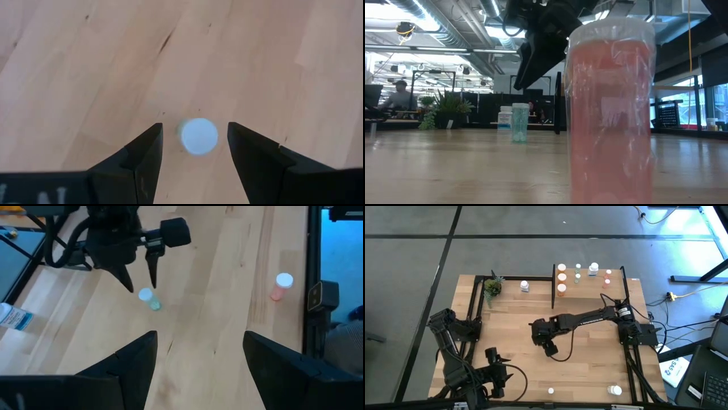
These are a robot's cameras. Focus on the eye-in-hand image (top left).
- the green bottle @ (199, 136) distance (gripper tips) (millimetres): 25
